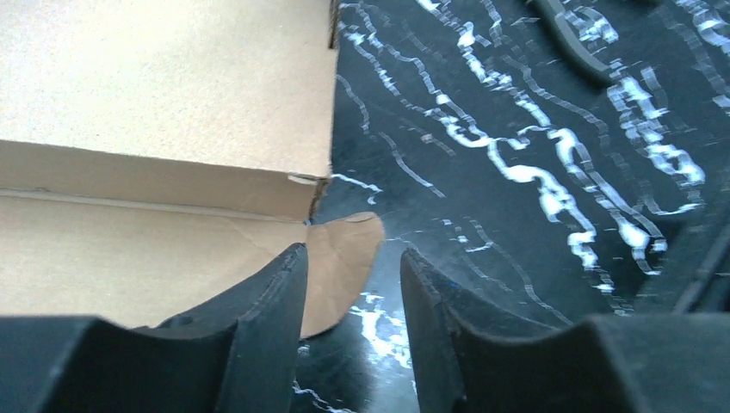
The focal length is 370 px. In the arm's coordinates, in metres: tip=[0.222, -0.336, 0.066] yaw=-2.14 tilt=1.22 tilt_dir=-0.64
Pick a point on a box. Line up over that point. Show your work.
Box: at (165, 95)
Going straight down, the gripper lands at: (336, 271)
Offset right in the image ≈ -0.076 m
Offset up in the image ≈ 0.055 m
Image right, in the arm's axes = (cos(yaw), sin(yaw)) = (cos(-2.14), sin(-2.14)) = (-0.539, -0.842)
Image up, in the arm's axes = (-sin(yaw), cos(yaw)) = (0.842, -0.539)
Move = offset right × image right + offset up × image up = -0.076 × (-0.539, -0.842) + 0.055 × (0.842, -0.539) = (0.087, 0.034) m
New position = tip + move = (0.222, -0.336) + (0.087, 0.034) = (0.309, -0.302) m
Distance to move = √(0.087² + 0.034²) = 0.093 m
Lined up to begin with (within 0.02 m)? 0.093 ≥ 0.02, so no
